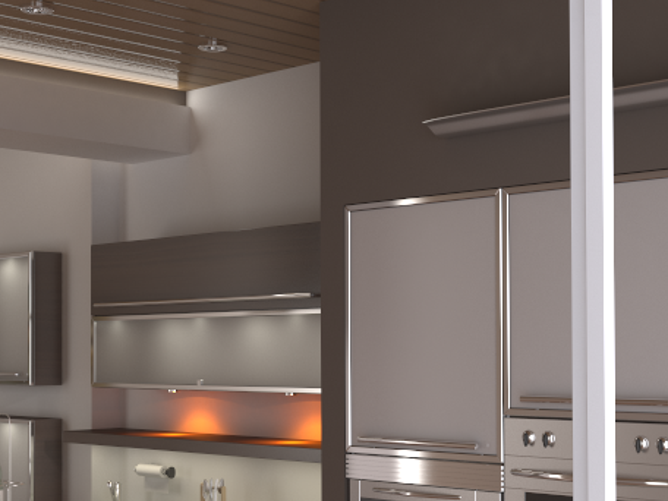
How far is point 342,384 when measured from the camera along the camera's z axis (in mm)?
4005

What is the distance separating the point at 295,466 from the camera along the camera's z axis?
4975mm

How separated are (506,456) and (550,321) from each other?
0.39 m

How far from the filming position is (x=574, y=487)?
1479mm

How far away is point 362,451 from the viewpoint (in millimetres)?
3935

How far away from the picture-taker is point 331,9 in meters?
4.12

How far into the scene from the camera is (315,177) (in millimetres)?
4984

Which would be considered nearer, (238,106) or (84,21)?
(84,21)

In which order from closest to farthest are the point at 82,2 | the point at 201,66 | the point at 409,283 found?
the point at 409,283 → the point at 82,2 → the point at 201,66

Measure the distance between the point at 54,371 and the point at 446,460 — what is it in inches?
103

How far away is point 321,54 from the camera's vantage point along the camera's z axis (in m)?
4.15

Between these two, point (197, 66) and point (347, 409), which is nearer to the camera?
point (347, 409)

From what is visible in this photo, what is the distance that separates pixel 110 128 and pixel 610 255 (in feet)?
13.0

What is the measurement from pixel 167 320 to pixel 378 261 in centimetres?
140

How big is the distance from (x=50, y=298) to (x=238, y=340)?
138cm

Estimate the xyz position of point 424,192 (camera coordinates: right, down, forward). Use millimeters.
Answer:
(263, -168, 3821)

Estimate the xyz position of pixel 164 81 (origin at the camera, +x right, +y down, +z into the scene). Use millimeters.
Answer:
(-691, -688, 5334)

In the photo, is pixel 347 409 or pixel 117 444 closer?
pixel 347 409

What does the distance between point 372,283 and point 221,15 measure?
1.06m

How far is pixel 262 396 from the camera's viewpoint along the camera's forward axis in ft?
16.8

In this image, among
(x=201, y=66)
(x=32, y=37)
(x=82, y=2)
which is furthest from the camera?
(x=201, y=66)

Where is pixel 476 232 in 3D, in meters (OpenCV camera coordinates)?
(0.40, -0.05, 3.69)

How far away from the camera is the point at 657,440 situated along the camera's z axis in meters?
3.24
